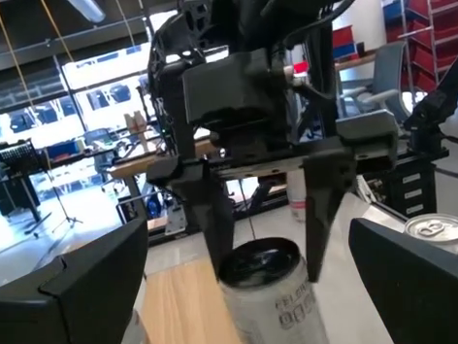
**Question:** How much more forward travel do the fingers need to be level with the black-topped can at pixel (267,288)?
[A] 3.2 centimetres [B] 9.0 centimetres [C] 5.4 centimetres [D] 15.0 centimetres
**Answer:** C

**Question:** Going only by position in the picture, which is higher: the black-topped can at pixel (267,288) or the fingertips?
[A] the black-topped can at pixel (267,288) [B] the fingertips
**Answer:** B

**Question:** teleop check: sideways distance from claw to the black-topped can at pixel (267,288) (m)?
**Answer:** 0.017 metres right

